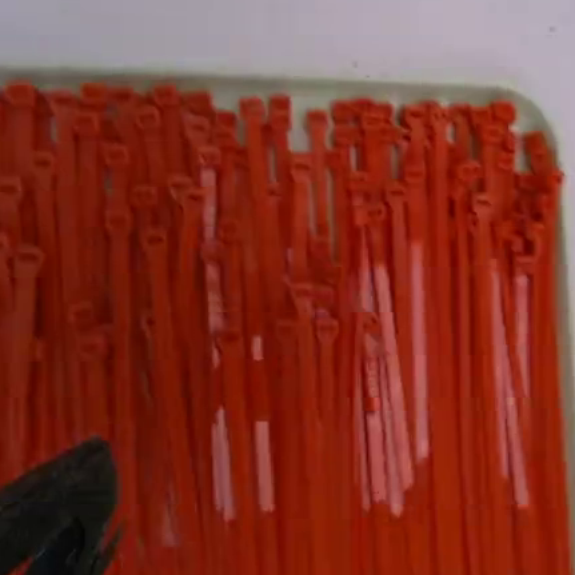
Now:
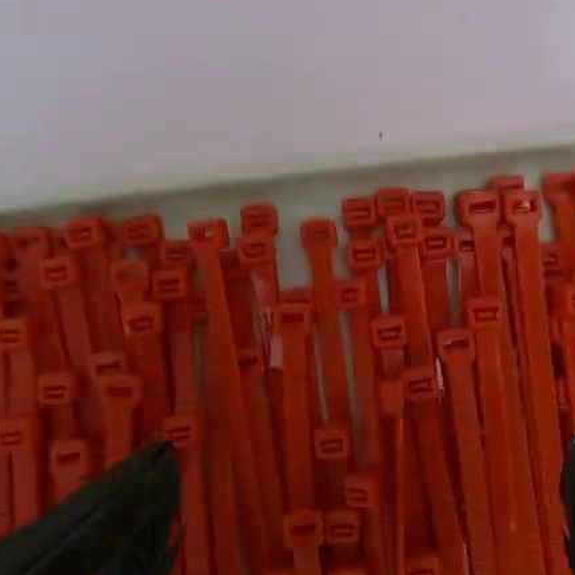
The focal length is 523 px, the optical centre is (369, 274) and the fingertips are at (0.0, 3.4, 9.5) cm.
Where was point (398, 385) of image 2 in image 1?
[362, 211]
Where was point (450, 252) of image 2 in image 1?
[394, 140]
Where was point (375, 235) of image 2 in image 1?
[351, 125]
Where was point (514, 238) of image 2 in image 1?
[433, 136]
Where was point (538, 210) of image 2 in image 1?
[447, 121]
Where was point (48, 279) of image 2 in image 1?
[141, 121]
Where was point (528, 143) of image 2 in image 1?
[444, 81]
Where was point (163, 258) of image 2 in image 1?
[217, 120]
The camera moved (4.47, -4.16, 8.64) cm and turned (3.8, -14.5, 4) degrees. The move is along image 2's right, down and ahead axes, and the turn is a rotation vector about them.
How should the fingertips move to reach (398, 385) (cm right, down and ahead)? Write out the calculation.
Same point in image 1: (362, 211)
Lens distortion: small
Corrected for the turn = (362, 211) rotated by (-3.8, 14.5, -4) degrees = (493, 241)
Parallax in y = 241 - 385 = -144 px
Pixels from centre = 241 - 274 = -33 px
Depth = (focal length * move down - pixels from centre * move ahead) / parallax = (523 * (-4.16) - (-33) * 8.64) / (-144) = (-2175.68 - (-285.12)) / (-144) = -1890.56 / (-144) = 13.1 cm
Right of the camera = (x - centre x) * depth / focal length = (398 - 369) * 13.1 / 523 = 0.7 cm
Down from the camera = (y - centre y) * depth / focal length = (385 - 274) * 13.1 / 523 = 2.8 cm
From the fingertips = (right, down, depth) - fingertips = (0.7, 2.8, 13.1) - (0.0, 3.4, 9.5) = (0.7, -0.6, 3.6) cm
Between the fingers? no
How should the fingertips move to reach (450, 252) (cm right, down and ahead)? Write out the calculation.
Same point in image 1: (394, 140)
Lens distortion: small
Corrected for the turn = (394, 140) rotated by (-3.8, 14.5, -4) degrees = (521, 165)
Parallax in y = 165 - 252 = -87 px
Pixels from centre = 165 - 274 = -109 px
Depth = (focal length * move down - pixels from centre * move ahead) / parallax = (523 * (-4.16) - (-109) * 8.64) / (-87) = (-2175.68 - (-941.76)) / (-87) = -1233.92 / (-87) = 14.2 cm
Right of the camera = (x - centre x) * depth / focal length = (450 - 369) * 14.2 / 523 = 2.2 cm
Down from the camera = (y - centre y) * depth / focal length = (252 - 274) * 14.2 / 523 = -0.6 cm
From the fingertips = (right, down, depth) - fingertips = (2.2, -0.6, 14.2) - (0.0, 3.4, 9.5) = (2.2, -4.0, 4.7) cm
Between the fingers? no
